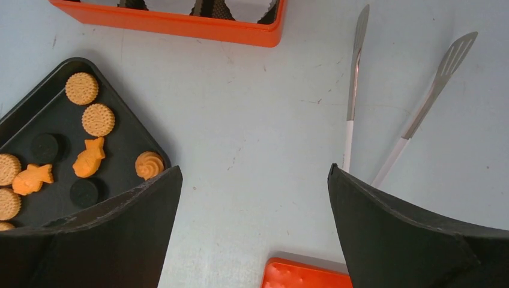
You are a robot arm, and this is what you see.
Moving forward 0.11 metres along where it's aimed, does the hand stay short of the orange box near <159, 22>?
yes

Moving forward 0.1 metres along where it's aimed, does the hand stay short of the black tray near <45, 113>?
yes

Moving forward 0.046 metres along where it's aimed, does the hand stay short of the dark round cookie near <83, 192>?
yes

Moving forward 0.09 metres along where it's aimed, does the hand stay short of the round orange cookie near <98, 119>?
yes

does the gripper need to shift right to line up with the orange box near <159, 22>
no

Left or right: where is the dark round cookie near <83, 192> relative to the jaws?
left

